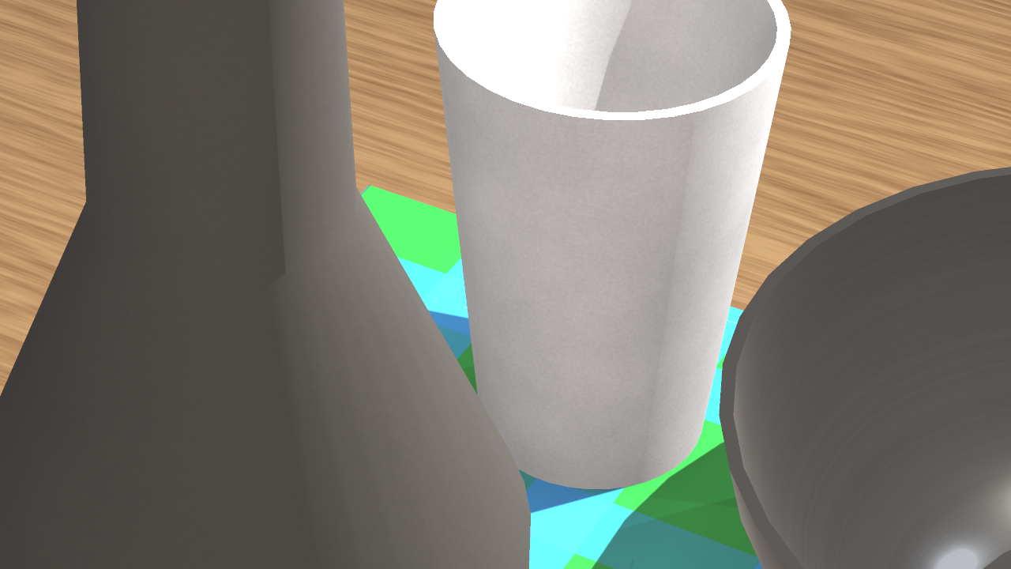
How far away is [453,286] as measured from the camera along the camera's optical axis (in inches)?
26.88

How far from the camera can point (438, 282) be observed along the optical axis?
2.244 feet

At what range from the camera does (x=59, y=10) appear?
2.07 metres

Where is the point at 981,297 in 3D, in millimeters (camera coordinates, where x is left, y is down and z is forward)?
(-114, 3, 616)

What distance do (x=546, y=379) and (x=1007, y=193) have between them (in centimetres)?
11.8

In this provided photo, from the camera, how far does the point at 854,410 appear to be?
598 millimetres

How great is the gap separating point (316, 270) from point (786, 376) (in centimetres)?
29.4

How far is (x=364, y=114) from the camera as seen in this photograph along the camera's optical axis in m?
1.96

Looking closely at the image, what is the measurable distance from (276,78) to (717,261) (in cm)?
31.2

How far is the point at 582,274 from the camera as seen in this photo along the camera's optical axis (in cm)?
57.3

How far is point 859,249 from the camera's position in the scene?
595mm

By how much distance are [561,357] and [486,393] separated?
35 millimetres

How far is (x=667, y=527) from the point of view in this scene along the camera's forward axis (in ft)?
2.00

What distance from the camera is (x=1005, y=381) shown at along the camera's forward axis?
0.62 m

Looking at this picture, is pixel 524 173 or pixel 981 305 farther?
pixel 981 305

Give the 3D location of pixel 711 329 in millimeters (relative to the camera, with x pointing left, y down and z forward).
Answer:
(-48, 11, 602)

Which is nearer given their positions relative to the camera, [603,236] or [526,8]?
[603,236]

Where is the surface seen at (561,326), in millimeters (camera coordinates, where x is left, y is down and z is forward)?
(-13, 10, 585)

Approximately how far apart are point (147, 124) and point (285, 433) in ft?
0.14

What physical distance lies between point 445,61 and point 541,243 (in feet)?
0.15
